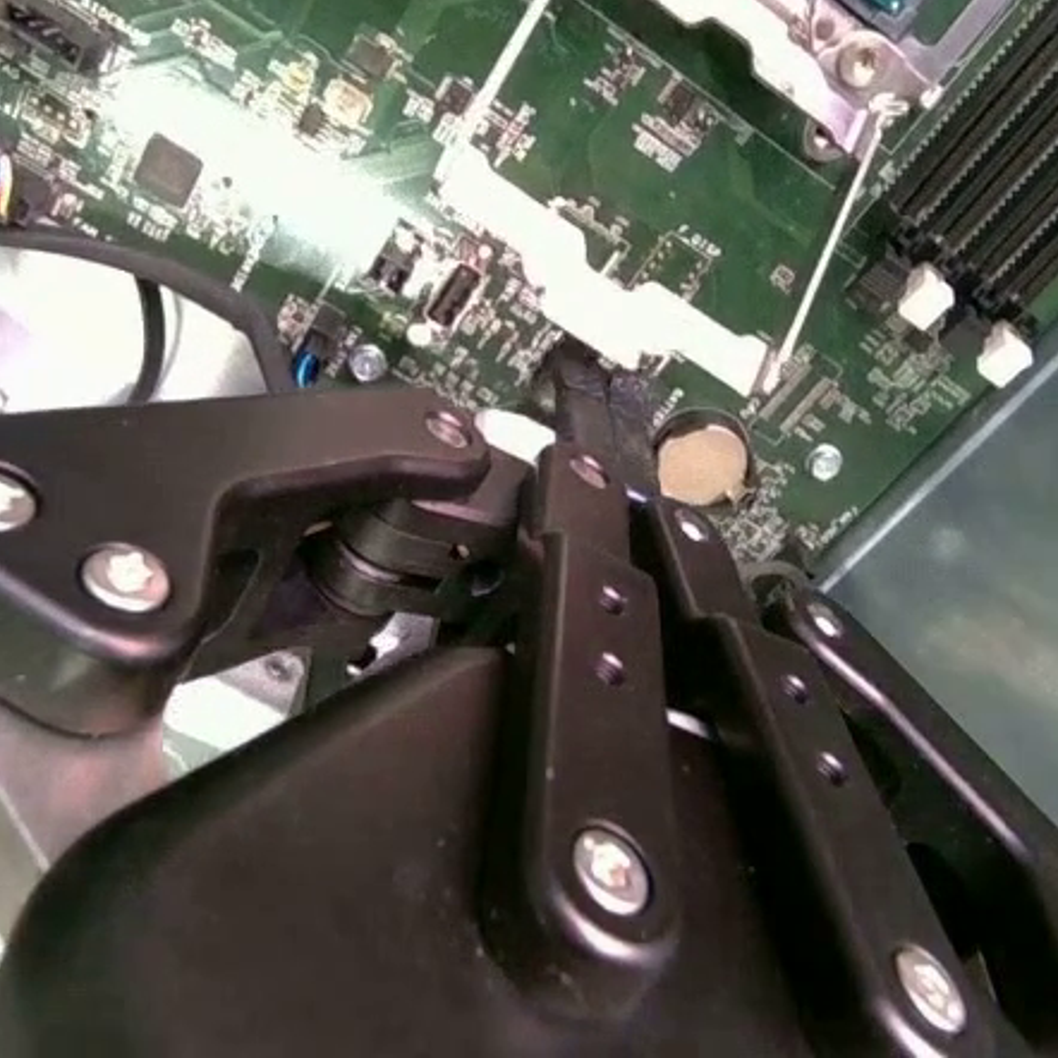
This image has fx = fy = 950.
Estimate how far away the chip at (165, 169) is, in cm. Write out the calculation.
Real span ≈ 1.1 cm
Opposite edges: (141, 155), (193, 186)
Span in the image = sqrt((193 - 141)^2 + (186 - 155)^2) = 61 px
Distance from the camera = focal length * real span / span in the image = 950 * 1.1 / 61 = 17.1 cm
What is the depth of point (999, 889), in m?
0.093
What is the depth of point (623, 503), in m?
0.120
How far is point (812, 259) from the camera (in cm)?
18.6
